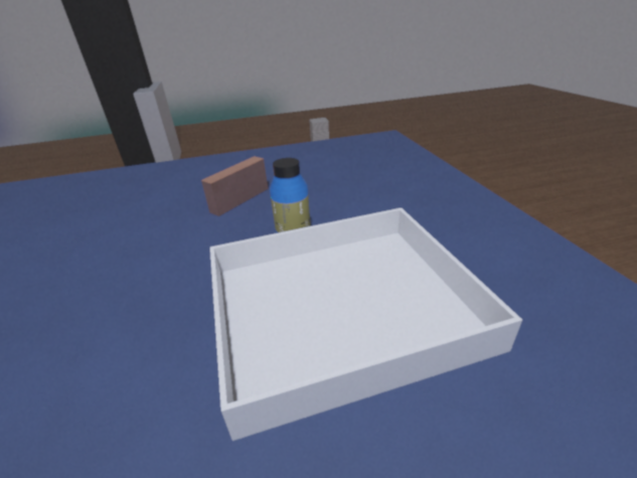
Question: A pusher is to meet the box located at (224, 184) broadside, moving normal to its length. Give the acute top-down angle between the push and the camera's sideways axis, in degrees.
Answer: ~38 deg

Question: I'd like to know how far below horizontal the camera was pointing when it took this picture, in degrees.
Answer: ~34 deg

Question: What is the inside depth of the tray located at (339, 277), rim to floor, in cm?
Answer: ~3 cm

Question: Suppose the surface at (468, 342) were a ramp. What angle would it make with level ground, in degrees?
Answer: ~90 deg

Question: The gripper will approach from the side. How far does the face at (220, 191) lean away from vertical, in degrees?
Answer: ~0 deg

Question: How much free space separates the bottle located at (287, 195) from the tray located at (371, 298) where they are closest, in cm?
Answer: ~2 cm

